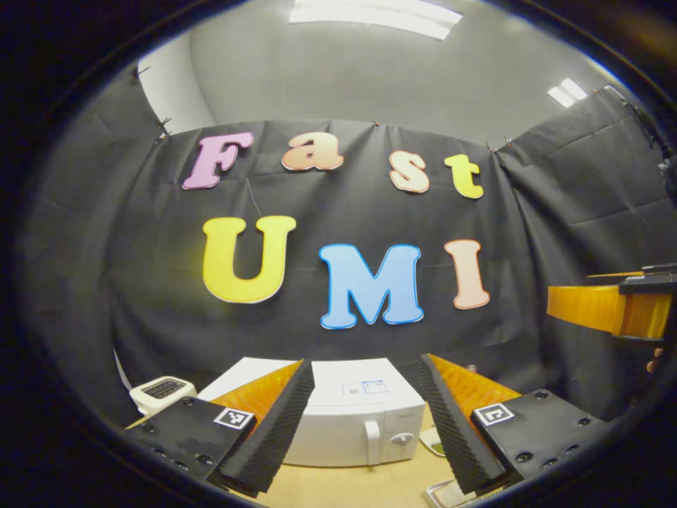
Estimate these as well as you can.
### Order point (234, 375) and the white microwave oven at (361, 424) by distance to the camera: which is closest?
The white microwave oven at (361, 424).

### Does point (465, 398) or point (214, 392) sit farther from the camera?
Point (214, 392).

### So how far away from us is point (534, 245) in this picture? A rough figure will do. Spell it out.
Twenty-nine inches.

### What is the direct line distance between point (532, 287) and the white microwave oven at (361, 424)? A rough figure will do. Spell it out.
Thirty-seven inches.

